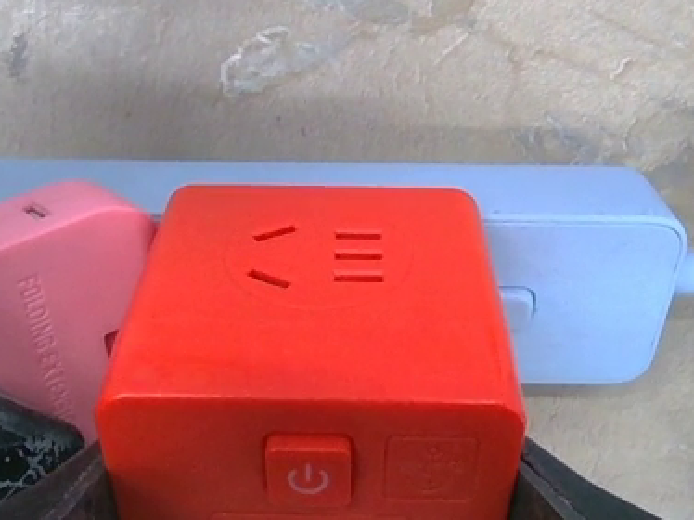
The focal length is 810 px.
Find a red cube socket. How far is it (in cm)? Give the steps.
Pixel: (312, 403)
Endpoints: (97, 411), (524, 417)
Apparent span = sqrt((524 - 97)^2 + (417 - 411)^2) = 427 px
Real span ≈ 5.7 cm
Distance = focal length * real span / apparent span = 810 * 5.7 / 427 = 10.8 cm
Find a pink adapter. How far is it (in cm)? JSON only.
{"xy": [0, 290], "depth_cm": 13.2}
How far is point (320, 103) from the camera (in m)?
0.199
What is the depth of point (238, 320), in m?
0.119
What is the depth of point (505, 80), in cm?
19.8
